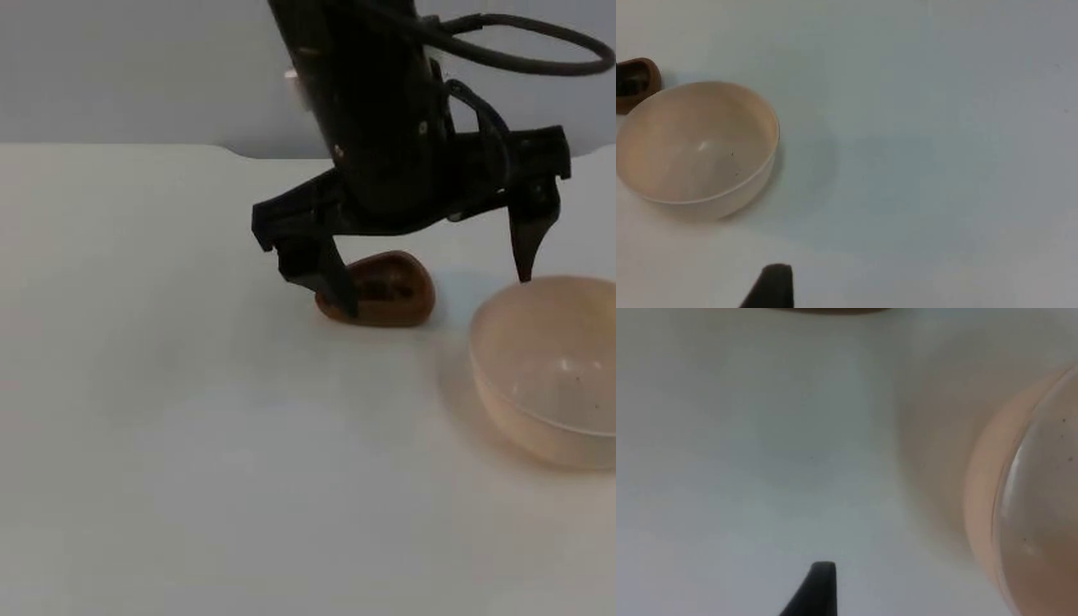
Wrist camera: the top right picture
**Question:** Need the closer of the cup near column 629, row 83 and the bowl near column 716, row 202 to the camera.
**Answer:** bowl

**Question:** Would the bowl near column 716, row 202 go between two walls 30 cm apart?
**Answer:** Yep

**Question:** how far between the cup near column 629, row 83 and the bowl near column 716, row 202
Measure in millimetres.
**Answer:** 242

